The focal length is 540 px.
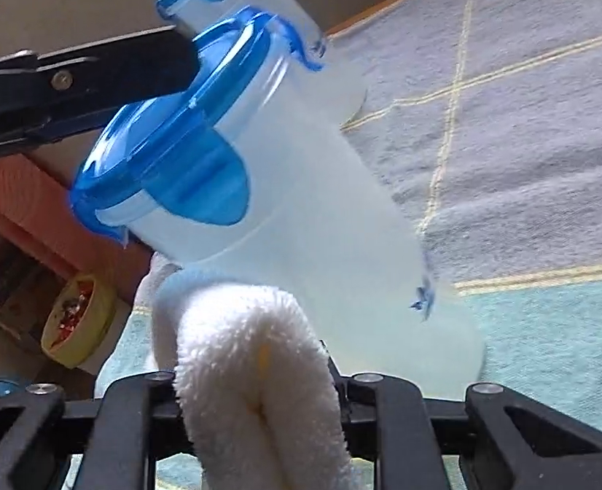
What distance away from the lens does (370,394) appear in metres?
0.098

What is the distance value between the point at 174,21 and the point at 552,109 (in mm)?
259

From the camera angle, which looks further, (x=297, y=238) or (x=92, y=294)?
(x=92, y=294)

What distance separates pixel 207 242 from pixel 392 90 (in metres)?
0.291

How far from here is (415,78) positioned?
1.256ft

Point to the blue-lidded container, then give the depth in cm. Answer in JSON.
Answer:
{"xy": [281, 208], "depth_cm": 14.7}

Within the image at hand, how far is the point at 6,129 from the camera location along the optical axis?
11.7 centimetres

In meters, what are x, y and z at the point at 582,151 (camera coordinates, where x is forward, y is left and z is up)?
(0.243, -0.141, 0.045)

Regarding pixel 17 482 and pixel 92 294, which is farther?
pixel 92 294

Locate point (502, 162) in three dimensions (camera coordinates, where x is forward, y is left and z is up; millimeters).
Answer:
(277, -109, 44)

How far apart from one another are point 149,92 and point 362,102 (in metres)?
0.294

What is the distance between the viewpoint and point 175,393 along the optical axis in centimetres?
10.0

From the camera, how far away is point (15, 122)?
0.118 m

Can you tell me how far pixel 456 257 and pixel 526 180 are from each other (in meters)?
0.054

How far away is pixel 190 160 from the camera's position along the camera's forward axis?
0.130 meters

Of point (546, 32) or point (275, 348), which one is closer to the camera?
point (275, 348)

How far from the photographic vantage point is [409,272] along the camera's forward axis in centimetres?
18.6

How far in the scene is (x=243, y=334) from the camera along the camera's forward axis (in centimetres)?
9.4

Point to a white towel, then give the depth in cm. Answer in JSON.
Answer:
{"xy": [259, 383], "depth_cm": 9.2}
